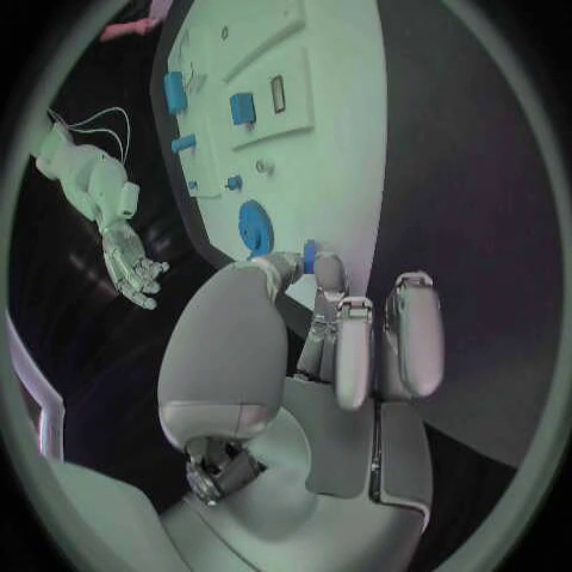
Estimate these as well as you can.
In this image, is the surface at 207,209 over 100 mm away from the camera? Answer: Yes.
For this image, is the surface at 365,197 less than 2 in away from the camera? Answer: No.
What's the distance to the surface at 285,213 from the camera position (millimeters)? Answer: 164 mm from the camera.
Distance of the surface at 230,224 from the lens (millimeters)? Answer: Its depth is about 264 mm.
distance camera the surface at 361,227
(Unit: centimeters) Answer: Somewhere near 11.5 cm.
